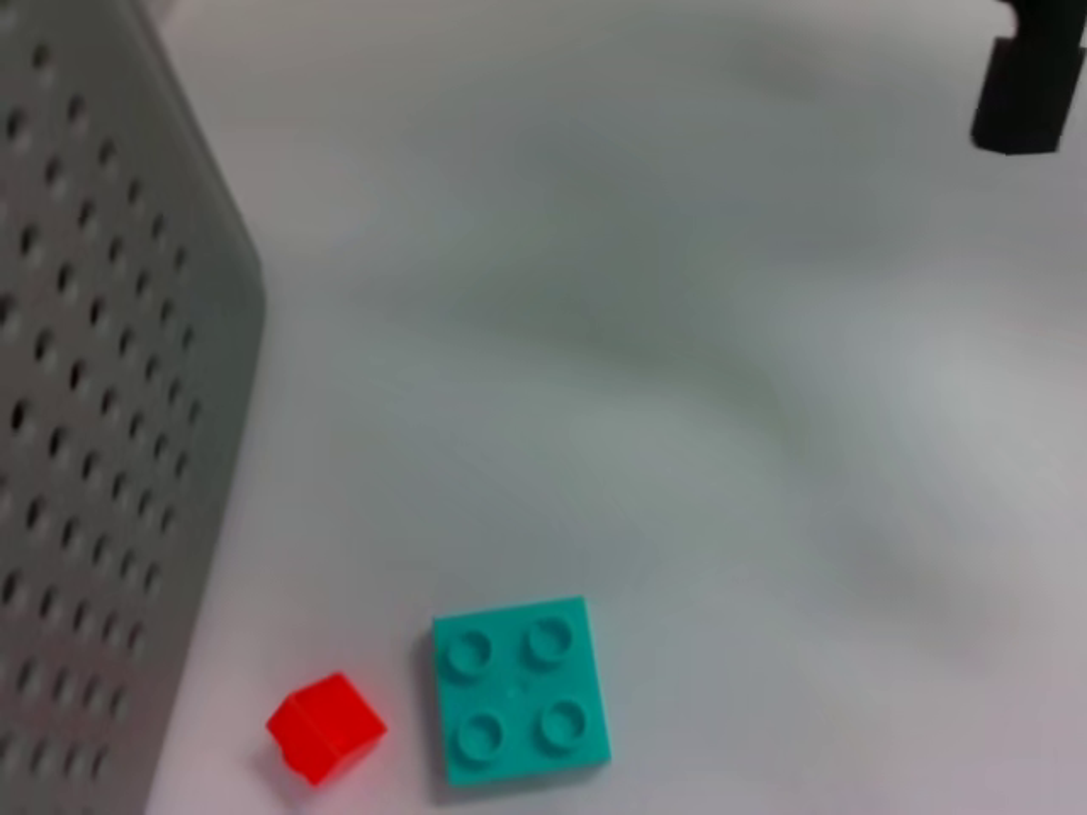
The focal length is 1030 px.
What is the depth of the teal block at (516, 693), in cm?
19.1
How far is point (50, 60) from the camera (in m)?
0.132
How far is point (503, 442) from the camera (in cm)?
22.7
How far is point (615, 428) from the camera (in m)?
0.227
